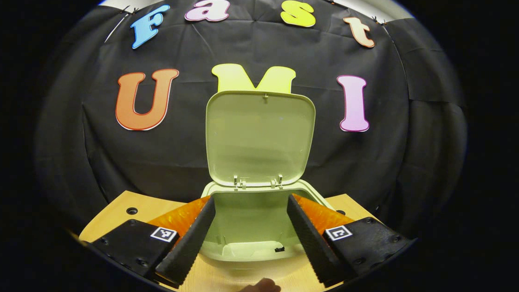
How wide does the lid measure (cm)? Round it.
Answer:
I'd say 17 centimeters.
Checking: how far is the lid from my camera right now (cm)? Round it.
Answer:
Maybe 22 centimeters.
